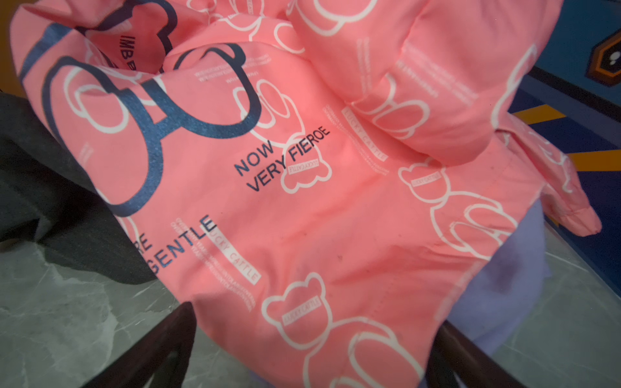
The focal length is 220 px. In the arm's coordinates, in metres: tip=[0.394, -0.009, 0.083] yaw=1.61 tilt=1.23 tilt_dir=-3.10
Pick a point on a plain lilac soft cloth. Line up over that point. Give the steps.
Plain lilac soft cloth: at (497, 279)
Going straight down, the gripper lands at: (301, 313)
Error right in the picture ≈ 0.106 m
Error up in the picture ≈ 0.018 m
Picture right, in the arm's axes = (cos(yaw), sin(yaw)) = (cos(1.61), sin(1.61)) = (-0.039, 0.999)
Picture up, in the arm's axes = (-sin(yaw), cos(yaw)) = (-0.999, -0.039)
Move = error right × picture right + error up × picture up = 0.106 × (-0.039, 0.999) + 0.018 × (-0.999, -0.039) = (-0.022, 0.105) m
Goal = tip + move = (0.394, -0.009) + (-0.022, 0.105) = (0.372, 0.096) m
Length of the move = √((-0.022)² + 0.105²) = 0.107 m
Lined up to begin with (within 0.02 m)? 0.107 ≥ 0.02, so no
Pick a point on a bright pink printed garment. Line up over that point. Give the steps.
Bright pink printed garment: at (302, 168)
Going straight down, the gripper lands at: (301, 313)
Error right in the picture ≈ 0.001 m
Error up in the picture ≈ 0.063 m
Picture right, in the arm's axes = (cos(yaw), sin(yaw)) = (cos(1.61), sin(1.61)) = (-0.039, 0.999)
Picture up, in the arm's axes = (-sin(yaw), cos(yaw)) = (-0.999, -0.039)
Move = error right × picture right + error up × picture up = 0.001 × (-0.039, 0.999) + 0.063 × (-0.999, -0.039) = (-0.063, -0.001) m
Goal = tip + move = (0.394, -0.009) + (-0.063, -0.001) = (0.331, -0.010) m
Length of the move = √((-0.063)² + (-0.001)²) = 0.063 m
Lined up to begin with (within 0.02 m)? 0.063 ≥ 0.02, so no
